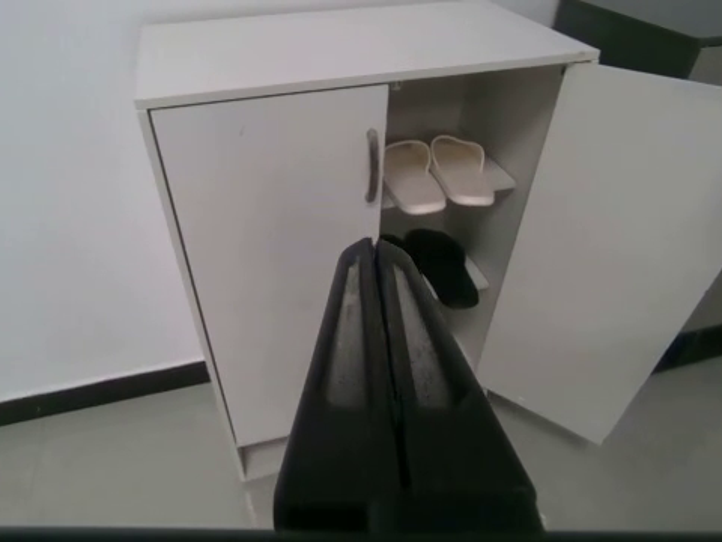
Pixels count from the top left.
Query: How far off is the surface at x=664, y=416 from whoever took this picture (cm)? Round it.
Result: roughly 119 centimeters
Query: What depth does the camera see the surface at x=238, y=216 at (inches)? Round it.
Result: roughly 22 inches
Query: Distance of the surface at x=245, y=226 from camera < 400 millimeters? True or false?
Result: false
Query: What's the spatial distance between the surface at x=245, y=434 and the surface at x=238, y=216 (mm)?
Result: roughly 456 millimeters
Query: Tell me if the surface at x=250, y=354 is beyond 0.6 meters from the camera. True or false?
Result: true
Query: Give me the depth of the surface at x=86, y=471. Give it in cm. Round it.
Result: roughly 98 centimeters
